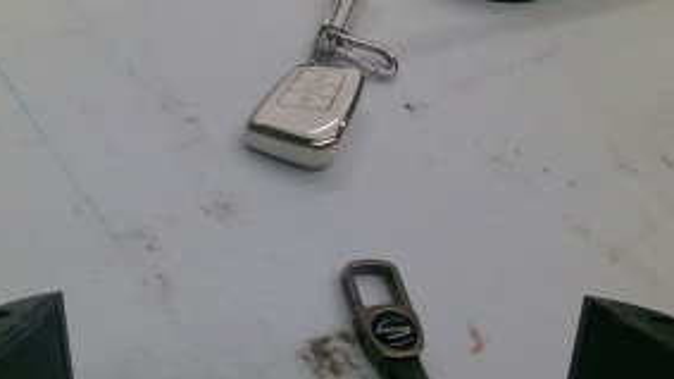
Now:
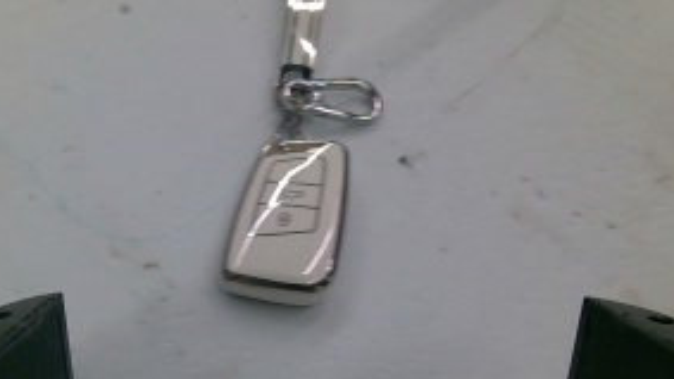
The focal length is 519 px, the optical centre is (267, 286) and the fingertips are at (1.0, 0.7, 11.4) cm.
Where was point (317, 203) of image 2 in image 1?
[334, 96]
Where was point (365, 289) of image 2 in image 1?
[360, 173]
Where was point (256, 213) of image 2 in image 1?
[283, 93]
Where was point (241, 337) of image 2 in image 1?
[252, 177]
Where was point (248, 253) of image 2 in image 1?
[271, 115]
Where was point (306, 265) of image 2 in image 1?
[315, 128]
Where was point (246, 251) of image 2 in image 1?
[269, 113]
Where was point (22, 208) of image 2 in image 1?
[99, 65]
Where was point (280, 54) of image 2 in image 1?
[325, 20]
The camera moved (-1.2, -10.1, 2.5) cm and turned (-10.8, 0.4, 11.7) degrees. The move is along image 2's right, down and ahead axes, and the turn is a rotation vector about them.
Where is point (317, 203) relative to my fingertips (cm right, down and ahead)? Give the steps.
Match in image 1: (334, 96)
Lens distortion: small
With the camera's turn undone = (334, 96) rotated by (10.8, -0.4, -11.7) degrees = (282, -35)
Disparity in y = -35 - 203 = -238 px
Pixels from centre = -35 - 286 = -321 px
Depth = (focal length * move down - pixels from centre * move ahead) / disparity = (519 * (-10.1) - (-321) * 2.5) / (-238) = (-5241.9 - (-802.5)) / (-238) = -4439.4 / (-238) = 18.7 cm
Right of the camera = (x - centre x) * depth / focal length = (317 - 267) * 18.7 / 519 = 1.8 cm
Down from the camera = (y - centre y) * depth / focal length = (203 - 286) * 18.7 / 519 = -3.0 cm
From the fingertips = (right, down, depth) - fingertips = (1.8, -3.0, 18.7) - (1.0, 0.7, 11.4) = (0.8, -3.7, 7.3) cm
Between the fingers? no
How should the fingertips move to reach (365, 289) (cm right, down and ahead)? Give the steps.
Match in image 1: (360, 173)
Lens distortion: small
With the camera's turn undone = (360, 173) rotated by (10.8, -0.4, -11.7) degrees = (325, 48)
Disparity in y = 48 - 289 = -241 px
Pixels from centre = 48 - 286 = -238 px
Depth = (focal length * move down - pixels from centre * move ahead) / disparity = (519 * (-10.1) - (-238) * 2.5) / (-241) = (-5241.9 - (-595)) / (-241) = -4646.9 / (-241) = 19.3 cm
Right of the camera = (x - centre x) * depth / focal length = (365 - 267) * 19.3 / 519 = 3.6 cm
Down from the camera = (y - centre y) * depth / focal length = (289 - 286) * 19.3 / 519 = 0.1 cm
From the fingertips = (right, down, depth) - fingertips = (3.6, 0.1, 19.3) - (1.0, 0.7, 11.4) = (2.6, -0.6, 7.9) cm
Between the fingers? no
